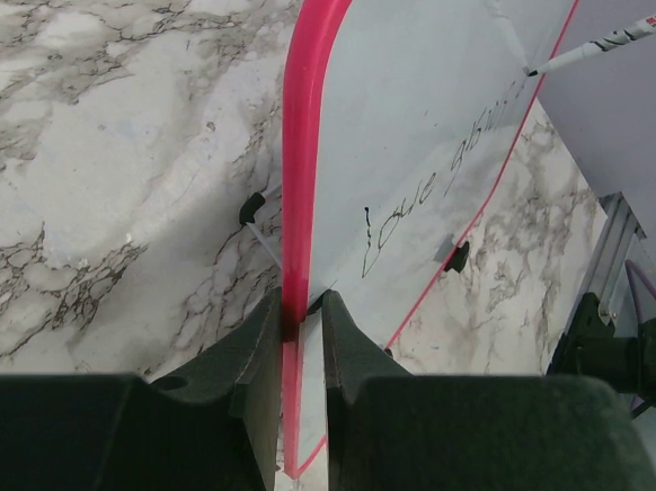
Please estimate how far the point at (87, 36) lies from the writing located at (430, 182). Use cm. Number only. 24.7
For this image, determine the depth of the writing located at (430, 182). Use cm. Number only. 19.9
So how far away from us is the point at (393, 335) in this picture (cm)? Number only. 34.0
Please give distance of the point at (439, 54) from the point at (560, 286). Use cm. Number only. 51.0
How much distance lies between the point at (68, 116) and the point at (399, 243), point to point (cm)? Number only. 21.8
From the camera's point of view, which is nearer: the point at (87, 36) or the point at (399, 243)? point at (399, 243)
